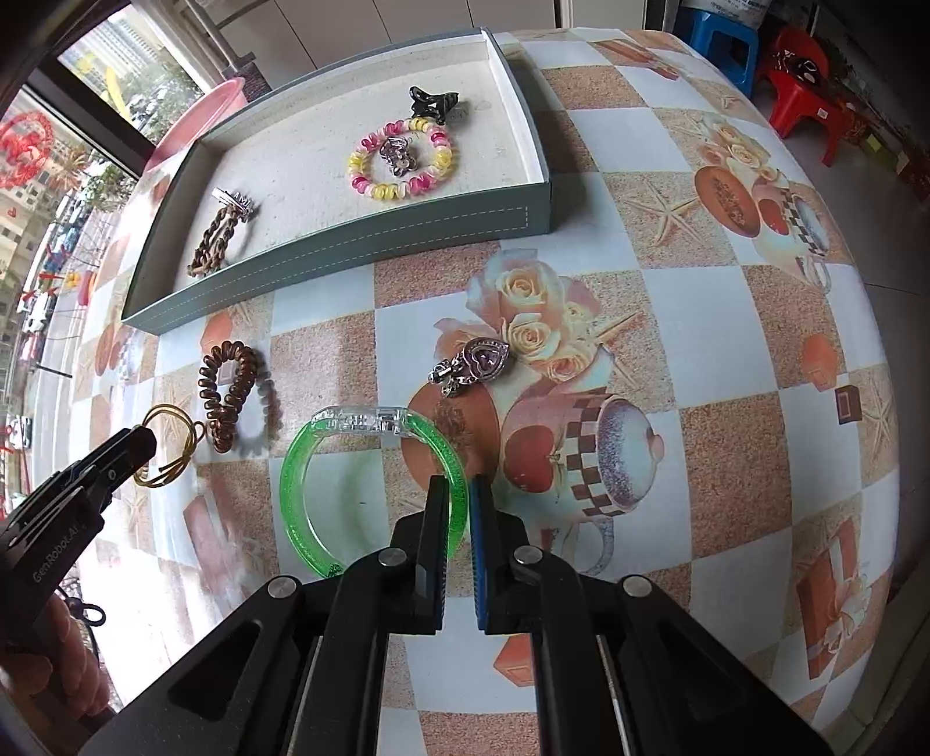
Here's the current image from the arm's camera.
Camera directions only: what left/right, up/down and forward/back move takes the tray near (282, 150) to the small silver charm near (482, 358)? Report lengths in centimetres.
15 cm right; 18 cm down; 6 cm back
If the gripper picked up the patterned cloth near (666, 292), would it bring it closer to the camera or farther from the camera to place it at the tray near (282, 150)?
Farther
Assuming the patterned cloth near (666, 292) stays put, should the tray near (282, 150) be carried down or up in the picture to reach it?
Down
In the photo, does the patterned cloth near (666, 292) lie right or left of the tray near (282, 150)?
Right
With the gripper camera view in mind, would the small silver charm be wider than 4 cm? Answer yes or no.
No
